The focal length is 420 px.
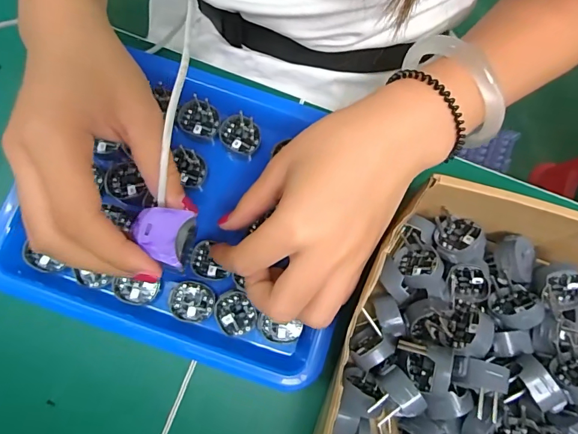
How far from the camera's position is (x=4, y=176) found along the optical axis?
29.8 cm

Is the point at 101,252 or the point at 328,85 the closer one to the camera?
the point at 101,252

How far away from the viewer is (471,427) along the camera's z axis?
8.75 inches

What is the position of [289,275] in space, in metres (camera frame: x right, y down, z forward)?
(0.000, 0.029, 0.205)

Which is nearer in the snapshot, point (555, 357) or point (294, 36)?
point (555, 357)

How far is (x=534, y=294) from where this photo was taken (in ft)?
0.823

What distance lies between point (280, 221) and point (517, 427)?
0.167 meters

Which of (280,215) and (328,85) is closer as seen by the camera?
(280,215)

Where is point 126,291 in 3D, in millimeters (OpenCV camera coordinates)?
(-104, 47, 264)

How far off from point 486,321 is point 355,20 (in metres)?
0.195

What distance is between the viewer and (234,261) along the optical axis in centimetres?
21.2

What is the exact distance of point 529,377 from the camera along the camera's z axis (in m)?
0.219

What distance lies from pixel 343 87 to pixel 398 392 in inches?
8.48

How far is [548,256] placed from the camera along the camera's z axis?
264 millimetres

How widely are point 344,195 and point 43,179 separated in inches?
5.08

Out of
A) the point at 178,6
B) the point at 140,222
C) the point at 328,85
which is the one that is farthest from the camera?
the point at 178,6

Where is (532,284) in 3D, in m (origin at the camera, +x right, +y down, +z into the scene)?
(0.150, 0.041, 0.257)

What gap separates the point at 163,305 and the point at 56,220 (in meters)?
0.114

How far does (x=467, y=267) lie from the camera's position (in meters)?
0.253

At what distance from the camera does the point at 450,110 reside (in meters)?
0.209

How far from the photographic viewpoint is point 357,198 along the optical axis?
7.76 inches

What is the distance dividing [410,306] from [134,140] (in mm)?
183

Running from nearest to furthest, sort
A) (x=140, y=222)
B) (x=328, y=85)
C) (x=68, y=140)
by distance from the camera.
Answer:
(x=68, y=140) → (x=140, y=222) → (x=328, y=85)
